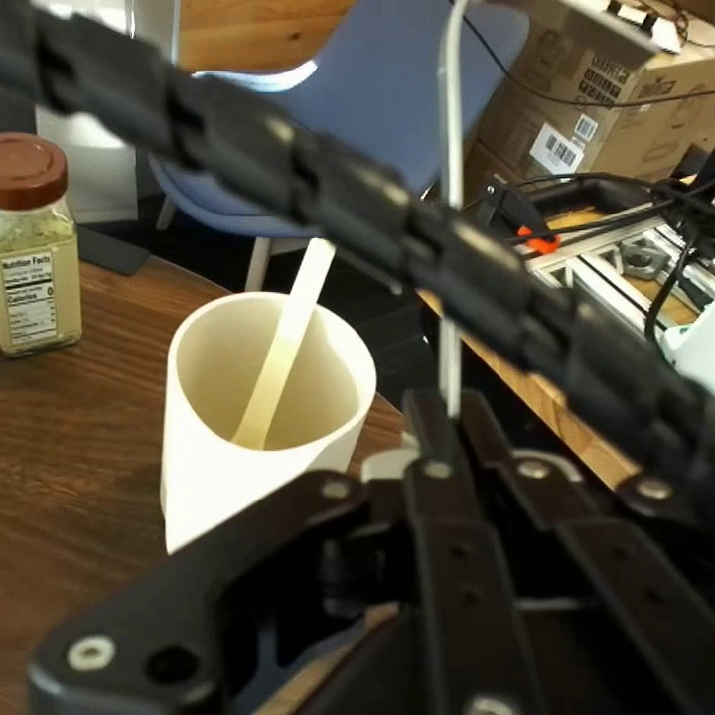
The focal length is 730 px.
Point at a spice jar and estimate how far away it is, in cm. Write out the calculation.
Location: (26, 268)
Endpoints: (8, 133), (40, 351)
Size in pixels = √((40 - 8)² + (351 - 133)²) = 220 px
True size ≈ 11.2 cm
Depth = focal length · true size / size in pixels = 730 · 11.2 / 220 = 37.2 cm
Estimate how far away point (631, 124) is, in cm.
199.5
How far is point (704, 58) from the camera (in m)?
1.971
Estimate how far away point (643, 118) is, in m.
2.006
